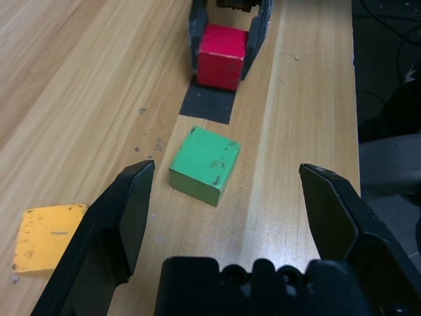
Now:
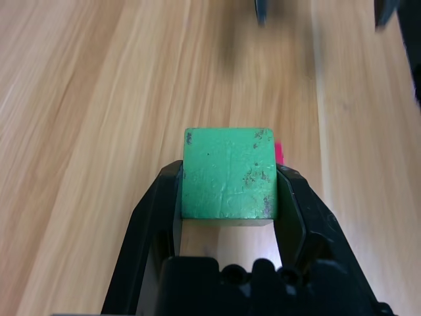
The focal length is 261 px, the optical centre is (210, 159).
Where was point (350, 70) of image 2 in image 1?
[305, 36]
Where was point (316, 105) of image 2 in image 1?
[272, 55]
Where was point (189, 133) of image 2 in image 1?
moved
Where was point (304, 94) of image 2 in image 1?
[264, 46]
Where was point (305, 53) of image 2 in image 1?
[272, 20]
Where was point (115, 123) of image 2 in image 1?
[106, 44]
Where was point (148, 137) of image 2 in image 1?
[131, 58]
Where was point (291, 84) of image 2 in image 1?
hidden
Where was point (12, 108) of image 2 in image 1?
[20, 21]
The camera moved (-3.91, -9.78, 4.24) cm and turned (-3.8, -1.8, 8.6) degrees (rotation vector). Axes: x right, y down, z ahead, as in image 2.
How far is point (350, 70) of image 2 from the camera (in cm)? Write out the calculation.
In image 1: (305, 36)
Lens distortion: small
Without the rotation = (305, 36) rotated by (3.8, 1.8, -8.6) degrees = (296, -2)
Disparity in y = -2 − 70 = -72 px
Pixels from centre = -2 − 159 = -161 px
Depth = (focal length × move down − pixels from centre × move ahead) / disparity = (261 × (-9.78) − (-161) × 4.24) / (-72) = (-2552.58 − (-682.64)) / (-72) = -1869.94 / (-72) = 26.0 cm
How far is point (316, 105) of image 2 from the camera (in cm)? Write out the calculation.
In image 1: (272, 55)
Lens distortion: small
Without the rotation = (272, 55) rotated by (3.8, 1.8, -8.6) degrees = (264, 24)
Disparity in y = 24 − 105 = -81 px
Pixels from centre = 24 − 159 = -135 px
Depth = (focal length × move down − pixels from centre × move ahead) / disparity = (261 × (-9.78) − (-135) × 4.24) / (-81) = (-2552.58 − (-572.4)) / (-81) = -1980.18 / (-81) = 24.4 cm
